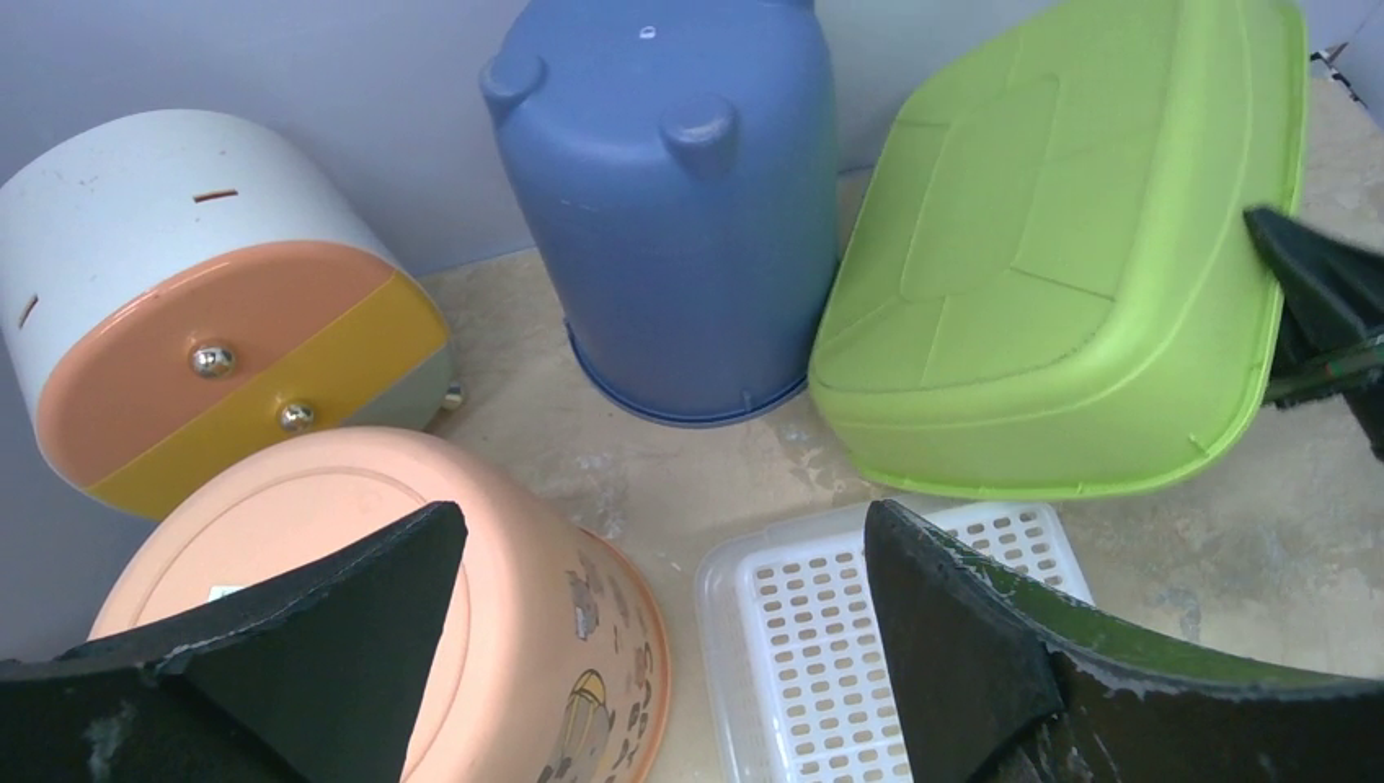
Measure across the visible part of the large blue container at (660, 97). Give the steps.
Actual span ≈ 18.6 cm
Edge pixels: (524, 214), (834, 209)
Span in the image = √((834 - 524)² + (214 - 209)²) = 310 px
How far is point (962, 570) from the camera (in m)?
0.102
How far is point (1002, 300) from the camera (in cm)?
37.9
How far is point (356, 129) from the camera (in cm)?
53.9
